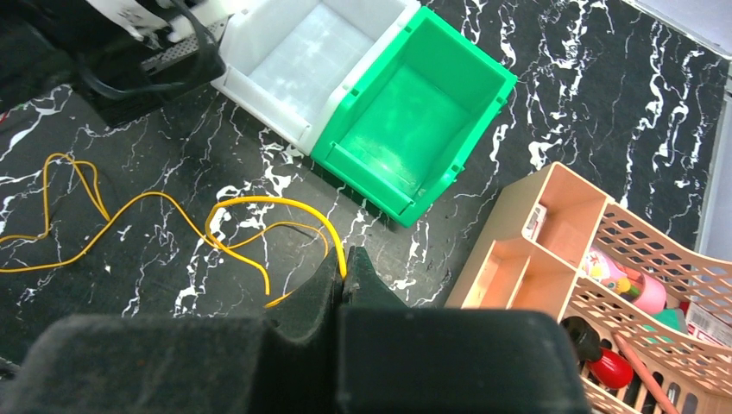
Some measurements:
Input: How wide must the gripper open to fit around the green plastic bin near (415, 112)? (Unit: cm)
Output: ~11.9 cm
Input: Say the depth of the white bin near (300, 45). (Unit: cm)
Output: ~41.7 cm
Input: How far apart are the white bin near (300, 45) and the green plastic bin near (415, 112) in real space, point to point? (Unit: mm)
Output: ~149 mm
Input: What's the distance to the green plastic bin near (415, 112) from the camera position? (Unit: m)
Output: ~0.428 m
